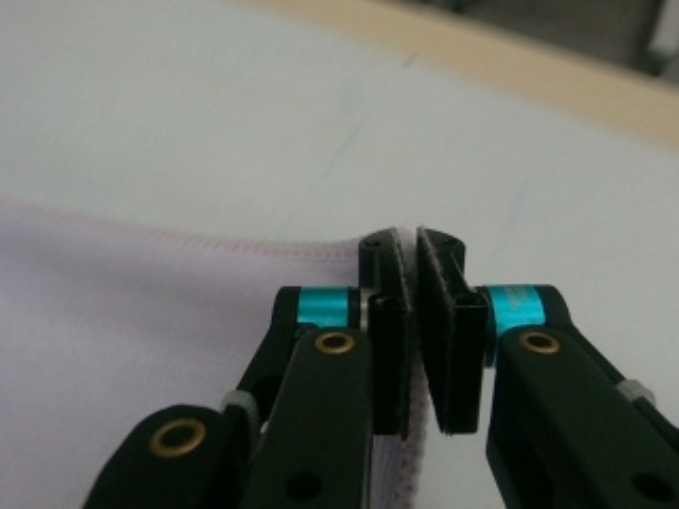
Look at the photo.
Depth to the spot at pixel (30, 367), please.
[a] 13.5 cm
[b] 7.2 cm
a
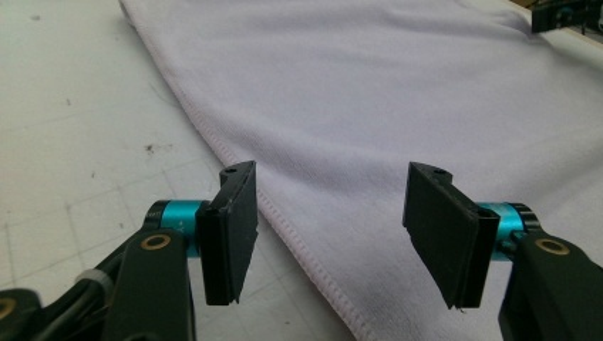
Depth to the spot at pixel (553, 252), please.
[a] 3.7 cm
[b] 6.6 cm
b
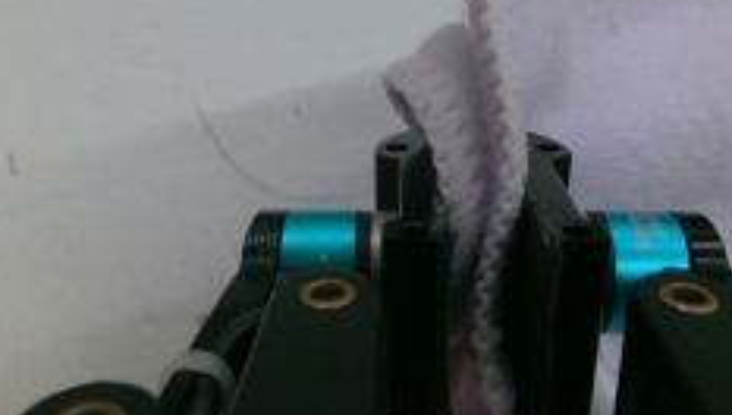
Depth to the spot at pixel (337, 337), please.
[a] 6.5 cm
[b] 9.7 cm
a
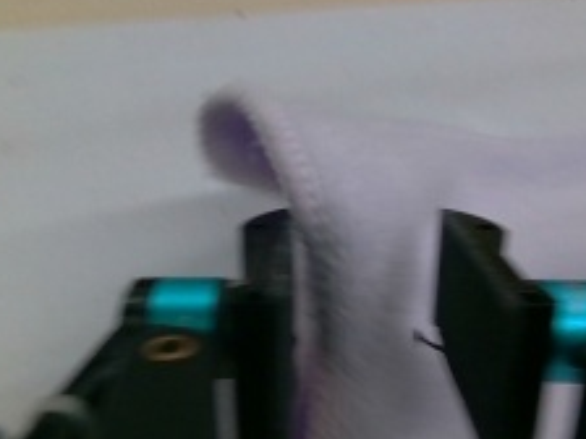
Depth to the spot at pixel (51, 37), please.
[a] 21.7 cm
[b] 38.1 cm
a
